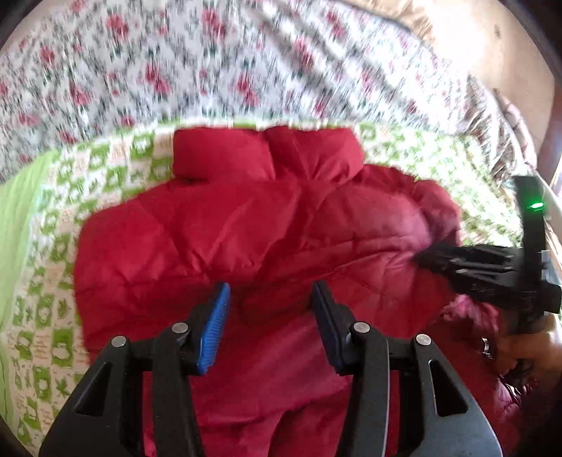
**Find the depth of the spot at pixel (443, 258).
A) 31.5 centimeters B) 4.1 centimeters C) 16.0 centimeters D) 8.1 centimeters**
C

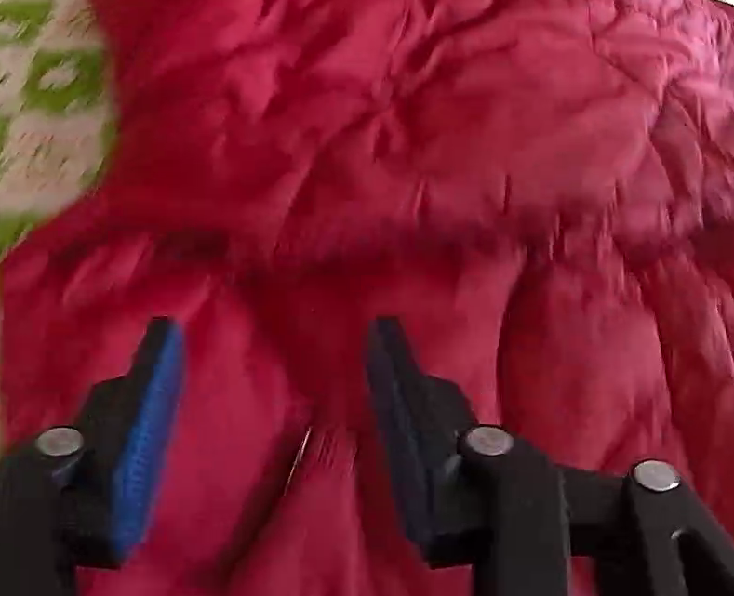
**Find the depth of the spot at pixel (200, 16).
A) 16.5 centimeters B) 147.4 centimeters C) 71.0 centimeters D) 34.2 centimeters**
A

